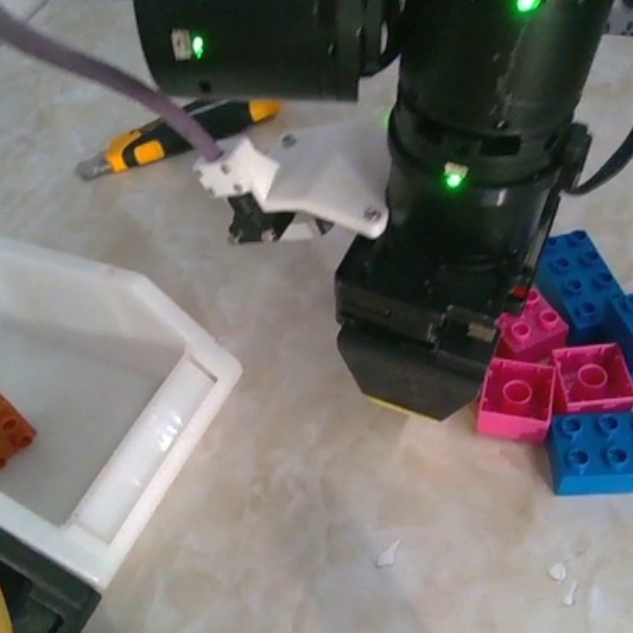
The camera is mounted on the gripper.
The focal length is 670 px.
Operator: With the gripper not moving, is it right or left that the pink lego at pixel (x=517, y=394) must go in the image to align with it?
1) right
2) left
Robot: 2
Operator: Toward which side of the image, left or right, must the magenta brick at pixel (x=532, y=335) move to be horizontally centred?
1) left
2) right
Robot: 1
